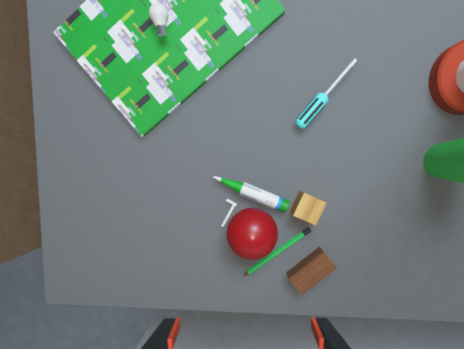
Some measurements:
The jaws are nearer to one of the cube seen at 307,208 and the ball, namely the ball.
The block seen at 310,270 lies ahead of the gripper tips, along the gripper axis, by 22.9 centimeters.
Going by the hand-eye camera, the hand must shift toward the marker seen at 256,194 up.
The alignment correction needed for the hex key in the gripper frame is 2.1 centimeters to the left and 0.0 centimeters up.
The approach-axis offset between the TCP and the pencil seen at 277,251 is 24.6 centimeters.
The pencil seen at 277,251 lies to the gripper's right.
